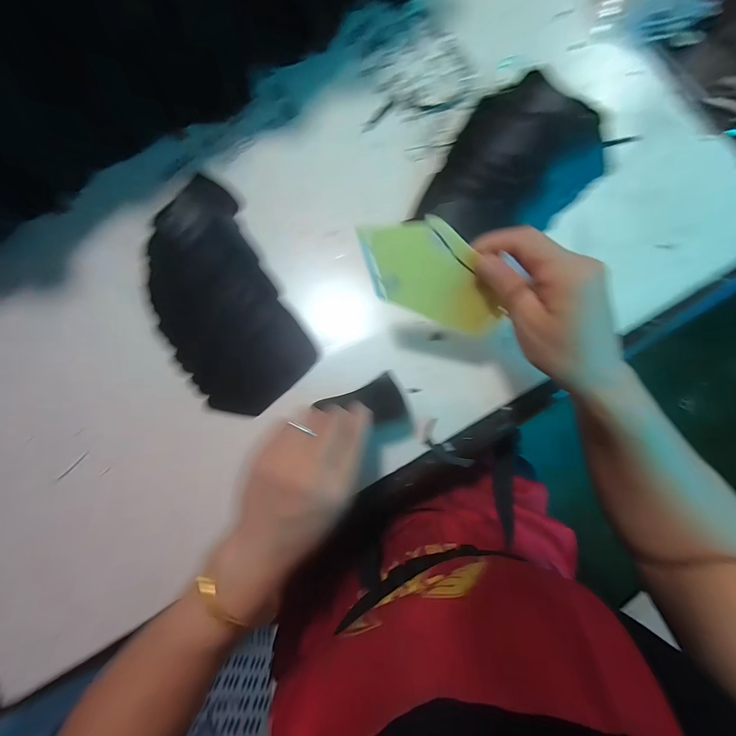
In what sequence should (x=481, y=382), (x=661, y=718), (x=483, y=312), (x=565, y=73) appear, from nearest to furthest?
(x=661, y=718) → (x=483, y=312) → (x=481, y=382) → (x=565, y=73)

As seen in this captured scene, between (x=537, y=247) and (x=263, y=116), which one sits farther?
(x=263, y=116)

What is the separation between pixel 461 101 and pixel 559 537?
1.765ft

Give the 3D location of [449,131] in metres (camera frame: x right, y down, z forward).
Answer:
(0.093, -0.270, 0.356)

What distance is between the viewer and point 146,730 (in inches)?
8.25

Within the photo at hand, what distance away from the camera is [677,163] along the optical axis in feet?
1.08

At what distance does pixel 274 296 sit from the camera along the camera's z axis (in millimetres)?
348

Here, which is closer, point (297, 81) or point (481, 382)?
point (481, 382)

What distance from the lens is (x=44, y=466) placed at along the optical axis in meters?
0.33

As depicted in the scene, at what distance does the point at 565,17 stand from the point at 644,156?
201mm

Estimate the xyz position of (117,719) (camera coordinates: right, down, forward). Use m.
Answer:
(-0.163, 0.228, 0.203)

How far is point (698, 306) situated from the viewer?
32.5 centimetres

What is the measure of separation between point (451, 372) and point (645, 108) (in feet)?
1.17

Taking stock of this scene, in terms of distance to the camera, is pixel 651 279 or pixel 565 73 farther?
pixel 565 73

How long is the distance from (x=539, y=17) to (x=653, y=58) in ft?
0.45

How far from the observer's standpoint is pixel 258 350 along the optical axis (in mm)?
333

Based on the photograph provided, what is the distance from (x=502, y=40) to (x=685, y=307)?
1.224 feet

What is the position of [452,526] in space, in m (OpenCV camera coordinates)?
(0.093, 0.175, 0.345)

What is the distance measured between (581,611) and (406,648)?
106 mm

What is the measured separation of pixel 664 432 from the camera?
0.809 feet

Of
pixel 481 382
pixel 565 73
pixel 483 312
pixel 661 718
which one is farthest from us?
pixel 565 73

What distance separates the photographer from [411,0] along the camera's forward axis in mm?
382

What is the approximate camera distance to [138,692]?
0.21 meters
